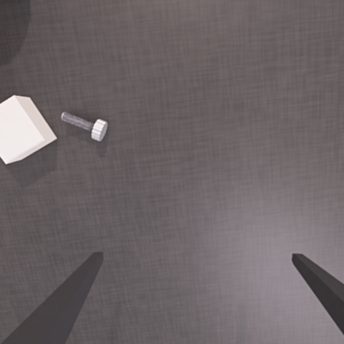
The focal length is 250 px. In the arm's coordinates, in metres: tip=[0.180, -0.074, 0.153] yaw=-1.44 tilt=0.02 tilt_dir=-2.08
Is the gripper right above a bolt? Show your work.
Bolt: pixel (96, 128)
Spot straight below the gripper: (189, 210)
Offset right in the picture ≈ -0.054 m
Offset up in the picture ≈ 0.054 m
Picture right, in the arm's axes = (cos(yaw), sin(yaw)) = (cos(-1.44), sin(-1.44)) = (0.130, -0.991)
Picture up, in the arm's axes = (-sin(yaw), cos(yaw)) = (0.991, 0.130)
Move = offset right × picture right + offset up × picture up = -0.054 × (0.130, -0.991) + 0.054 × (0.991, 0.130) = (0.046, 0.061) m
Goal = tip + move = (0.180, -0.074) + (0.046, 0.061) = (0.226, -0.013) m
Length of the move = √(0.046² + 0.061²) = 0.076 m
Lined up (within 0.02 m)? 0.076 ≥ 0.02, so no
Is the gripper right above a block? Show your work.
Block: pixel (15, 128)
Spot straight below the gripper: (189, 210)
Offset right in the picture ≈ -0.097 m
Offset up in the picture ≈ 0.054 m
Picture right, in the arm's axes = (cos(yaw), sin(yaw)) = (cos(-1.44), sin(-1.44)) = (0.130, -0.991)
Picture up, in the arm's axes = (-sin(yaw), cos(yaw)) = (0.991, 0.130)
Move = offset right × picture right + offset up × picture up = -0.097 × (0.130, -0.991) + 0.054 × (0.991, 0.130) = (0.041, 0.103) m
Goal = tip + move = (0.180, -0.074) + (0.041, 0.103) = (0.221, 0.029) m
Length of the move = √(0.041² + 0.103²) = 0.111 m
Lined up (within 0.02 m)? 0.111 ≥ 0.02, so no
